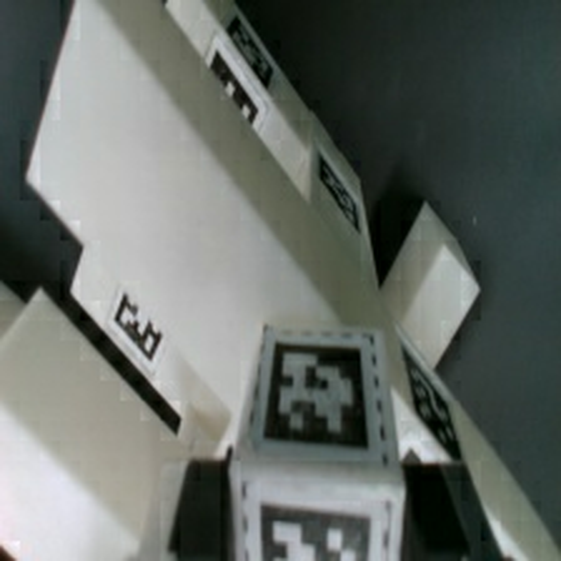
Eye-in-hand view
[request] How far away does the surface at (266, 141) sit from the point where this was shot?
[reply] 6.2in.
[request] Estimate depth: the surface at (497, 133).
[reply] 7.2in.
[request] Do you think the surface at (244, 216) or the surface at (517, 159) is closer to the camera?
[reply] The surface at (244, 216).
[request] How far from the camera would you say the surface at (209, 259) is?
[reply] 3.7in.
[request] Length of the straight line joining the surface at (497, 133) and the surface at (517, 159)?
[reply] 0.5in.
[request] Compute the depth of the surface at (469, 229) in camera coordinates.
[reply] 7.7in.
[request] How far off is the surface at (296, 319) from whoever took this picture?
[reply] 3.8in.
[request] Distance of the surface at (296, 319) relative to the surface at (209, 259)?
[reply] 0.9in.
